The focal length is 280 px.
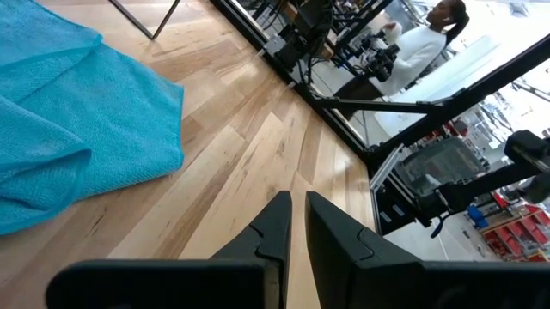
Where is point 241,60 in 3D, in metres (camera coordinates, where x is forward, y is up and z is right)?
(0.587, 0.204, -0.074)

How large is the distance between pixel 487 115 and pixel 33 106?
4959 mm

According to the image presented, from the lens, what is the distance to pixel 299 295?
0.303 m

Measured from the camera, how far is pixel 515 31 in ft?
11.450

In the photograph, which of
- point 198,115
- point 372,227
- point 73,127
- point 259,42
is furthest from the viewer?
point 259,42

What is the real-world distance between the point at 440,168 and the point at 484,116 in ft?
5.581

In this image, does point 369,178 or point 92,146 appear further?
point 369,178

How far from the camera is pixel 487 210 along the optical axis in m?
4.461

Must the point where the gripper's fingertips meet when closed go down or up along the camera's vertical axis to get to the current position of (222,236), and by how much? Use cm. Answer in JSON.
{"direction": "down", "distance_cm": 6.0}

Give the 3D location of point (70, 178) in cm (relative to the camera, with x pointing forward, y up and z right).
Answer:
(18.7, -1.4, -14.0)

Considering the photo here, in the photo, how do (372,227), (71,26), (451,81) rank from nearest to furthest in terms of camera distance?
(71,26) < (372,227) < (451,81)

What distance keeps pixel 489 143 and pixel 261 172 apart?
461.7 centimetres

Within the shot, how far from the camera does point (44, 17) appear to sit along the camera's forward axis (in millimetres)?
268

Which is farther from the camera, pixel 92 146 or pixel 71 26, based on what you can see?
pixel 71 26

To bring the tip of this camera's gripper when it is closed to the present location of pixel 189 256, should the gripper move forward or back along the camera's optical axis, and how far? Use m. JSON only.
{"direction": "forward", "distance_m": 0.128}

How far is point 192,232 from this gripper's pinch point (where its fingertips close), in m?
0.175

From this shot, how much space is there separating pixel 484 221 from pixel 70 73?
563.6cm

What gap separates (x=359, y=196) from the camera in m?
0.604

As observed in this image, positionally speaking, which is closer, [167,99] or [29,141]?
[29,141]

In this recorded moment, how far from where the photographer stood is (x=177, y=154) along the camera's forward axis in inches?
11.10

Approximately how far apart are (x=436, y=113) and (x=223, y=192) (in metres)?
0.585

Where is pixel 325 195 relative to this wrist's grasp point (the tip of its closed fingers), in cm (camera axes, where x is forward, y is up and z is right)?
(38.2, -4.9, 7.5)

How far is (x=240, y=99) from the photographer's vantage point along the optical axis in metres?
0.478

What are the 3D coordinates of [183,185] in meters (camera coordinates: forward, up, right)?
(0.278, -0.029, -0.093)

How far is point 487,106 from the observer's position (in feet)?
13.026

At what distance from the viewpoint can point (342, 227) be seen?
0.074m

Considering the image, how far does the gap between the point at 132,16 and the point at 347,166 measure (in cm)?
50.9
